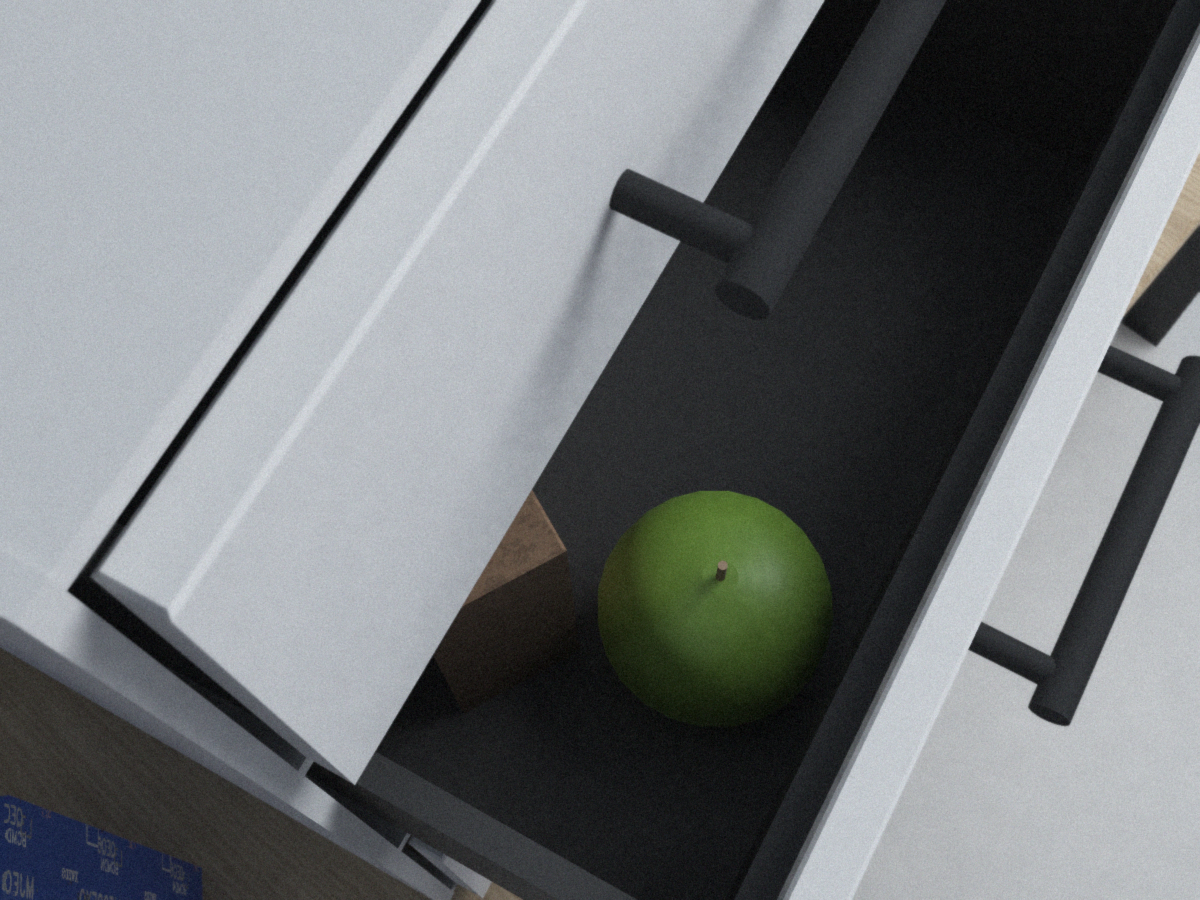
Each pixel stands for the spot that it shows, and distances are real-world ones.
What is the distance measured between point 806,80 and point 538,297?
291 millimetres

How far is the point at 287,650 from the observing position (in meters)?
0.216

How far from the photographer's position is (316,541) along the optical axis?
20.6cm

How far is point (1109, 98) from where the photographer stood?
0.462 metres

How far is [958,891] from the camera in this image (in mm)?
1341

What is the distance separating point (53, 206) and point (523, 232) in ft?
0.235

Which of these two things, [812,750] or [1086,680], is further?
[1086,680]

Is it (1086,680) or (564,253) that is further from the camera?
(1086,680)

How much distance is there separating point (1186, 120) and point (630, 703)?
0.716 feet

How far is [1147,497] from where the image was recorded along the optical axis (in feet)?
1.246

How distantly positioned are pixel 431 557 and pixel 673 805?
0.183m

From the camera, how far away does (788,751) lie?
424mm

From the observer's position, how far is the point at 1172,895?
1.336 m

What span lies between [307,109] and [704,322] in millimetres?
296

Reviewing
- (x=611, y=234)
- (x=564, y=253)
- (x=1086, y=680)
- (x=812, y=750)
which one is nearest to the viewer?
(x=564, y=253)

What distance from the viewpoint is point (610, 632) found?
1.296 ft

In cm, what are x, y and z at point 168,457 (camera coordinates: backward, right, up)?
(-31.5, -9.3, -0.2)

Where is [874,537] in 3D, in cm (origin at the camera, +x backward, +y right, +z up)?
(-44.8, 8.4, -2.7)

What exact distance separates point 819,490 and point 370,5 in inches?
11.26

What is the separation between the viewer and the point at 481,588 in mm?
341

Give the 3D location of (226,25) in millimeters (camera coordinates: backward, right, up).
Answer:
(-194, -50, 57)

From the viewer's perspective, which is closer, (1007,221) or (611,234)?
(611,234)

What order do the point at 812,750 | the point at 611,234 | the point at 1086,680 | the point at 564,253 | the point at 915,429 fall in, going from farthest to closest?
the point at 915,429 > the point at 1086,680 > the point at 812,750 > the point at 611,234 > the point at 564,253
